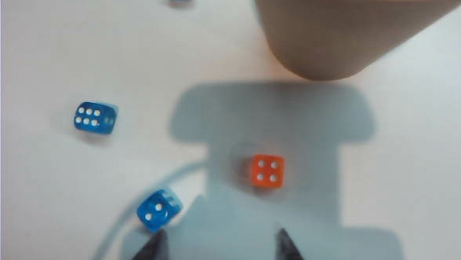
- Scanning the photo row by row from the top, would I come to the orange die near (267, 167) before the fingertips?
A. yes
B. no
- A. yes
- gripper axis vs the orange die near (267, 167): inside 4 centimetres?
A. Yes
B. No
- A. Yes
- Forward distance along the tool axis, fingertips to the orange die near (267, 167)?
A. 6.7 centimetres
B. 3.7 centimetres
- B. 3.7 centimetres
